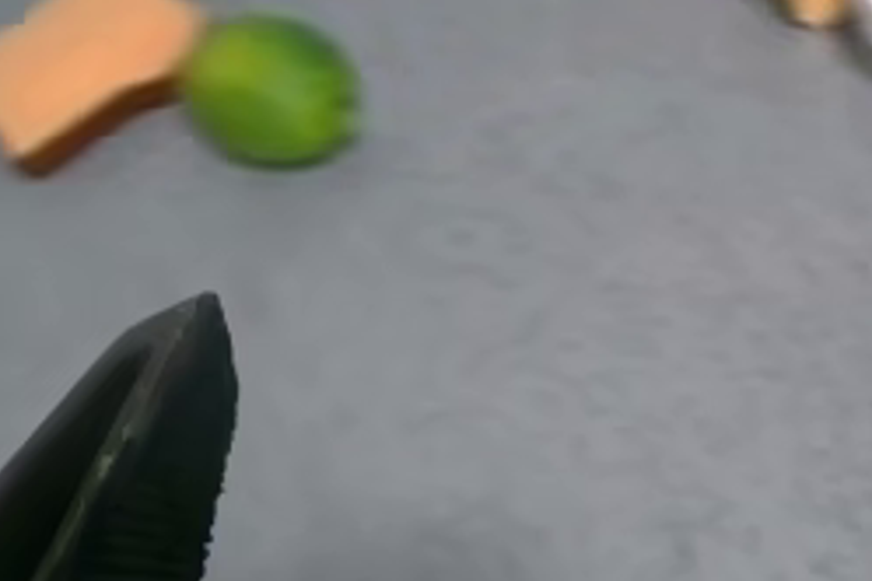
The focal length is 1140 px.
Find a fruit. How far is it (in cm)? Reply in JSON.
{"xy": [271, 78], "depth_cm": 49.3}
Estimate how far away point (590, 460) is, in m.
0.456
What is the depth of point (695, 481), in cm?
44.9
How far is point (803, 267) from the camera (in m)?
0.492
